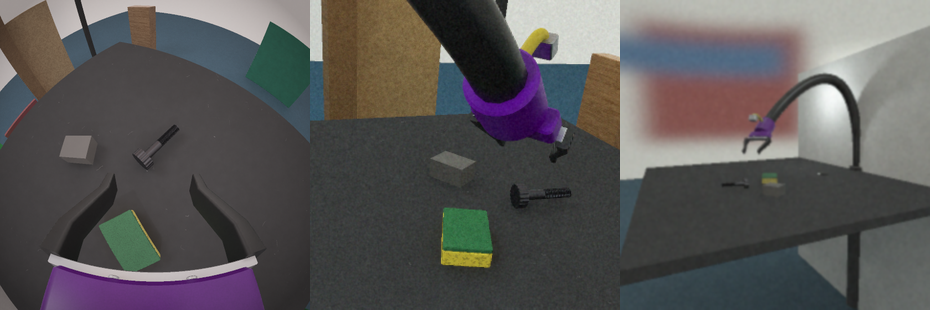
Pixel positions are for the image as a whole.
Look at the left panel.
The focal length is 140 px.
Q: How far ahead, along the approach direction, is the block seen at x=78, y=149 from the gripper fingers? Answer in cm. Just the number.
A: 12.3
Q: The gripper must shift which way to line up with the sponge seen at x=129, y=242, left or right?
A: left
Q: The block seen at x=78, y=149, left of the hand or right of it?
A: left
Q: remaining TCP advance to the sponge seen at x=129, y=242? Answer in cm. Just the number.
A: 0.7
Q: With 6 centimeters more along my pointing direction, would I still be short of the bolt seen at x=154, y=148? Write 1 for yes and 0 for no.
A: 1
